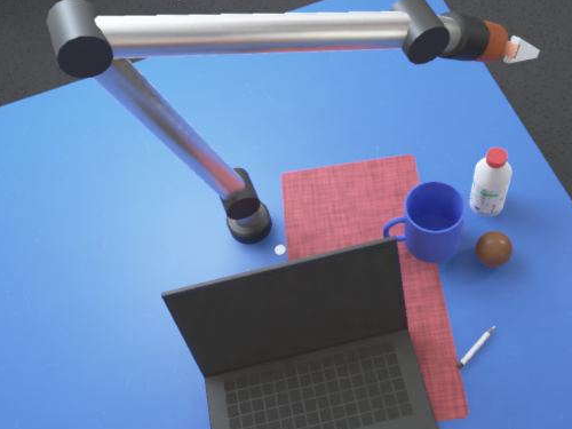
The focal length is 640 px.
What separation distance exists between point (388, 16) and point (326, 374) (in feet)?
1.700

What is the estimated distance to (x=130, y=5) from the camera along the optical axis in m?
2.361

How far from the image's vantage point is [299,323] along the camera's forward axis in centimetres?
92.9

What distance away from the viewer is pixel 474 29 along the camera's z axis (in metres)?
0.824

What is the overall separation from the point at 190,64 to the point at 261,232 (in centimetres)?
45.4

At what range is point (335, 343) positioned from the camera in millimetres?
973

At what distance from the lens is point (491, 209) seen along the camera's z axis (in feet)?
3.401

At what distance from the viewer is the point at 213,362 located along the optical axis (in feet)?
3.155

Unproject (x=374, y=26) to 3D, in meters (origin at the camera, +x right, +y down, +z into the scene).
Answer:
(0.104, -0.219, 0.746)

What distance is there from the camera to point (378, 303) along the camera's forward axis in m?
0.924

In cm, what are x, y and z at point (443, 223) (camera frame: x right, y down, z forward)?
(26.2, 1.5, 105.9)

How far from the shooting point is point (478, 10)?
2.087 meters

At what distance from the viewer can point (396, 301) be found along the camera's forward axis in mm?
926

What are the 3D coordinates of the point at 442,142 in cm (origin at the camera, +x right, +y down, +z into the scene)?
(28.1, -12.9, 114.5)

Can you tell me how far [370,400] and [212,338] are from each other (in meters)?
0.246

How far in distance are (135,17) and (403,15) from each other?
1.013 ft
